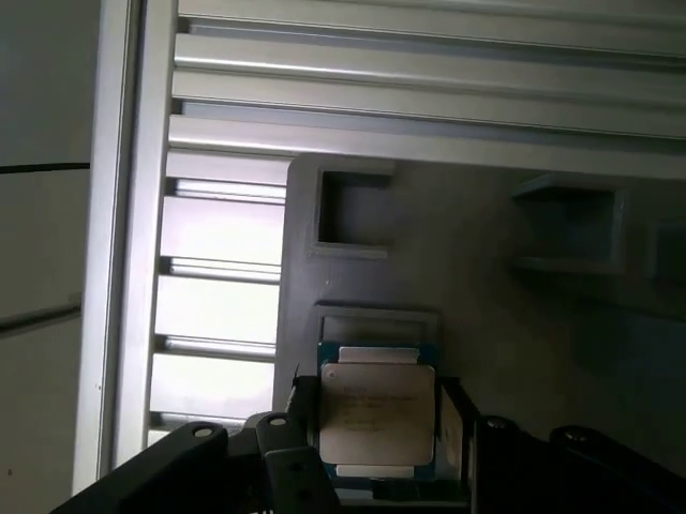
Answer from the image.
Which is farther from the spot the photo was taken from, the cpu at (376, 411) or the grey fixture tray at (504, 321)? the grey fixture tray
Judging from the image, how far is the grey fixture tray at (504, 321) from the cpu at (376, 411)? 0.086m
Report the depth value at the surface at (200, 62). 0.208m
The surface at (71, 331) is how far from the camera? 1.054m
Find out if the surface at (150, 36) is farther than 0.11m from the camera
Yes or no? yes
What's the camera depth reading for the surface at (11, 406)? 1.063m
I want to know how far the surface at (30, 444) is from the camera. 1.072m
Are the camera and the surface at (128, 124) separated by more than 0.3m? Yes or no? no
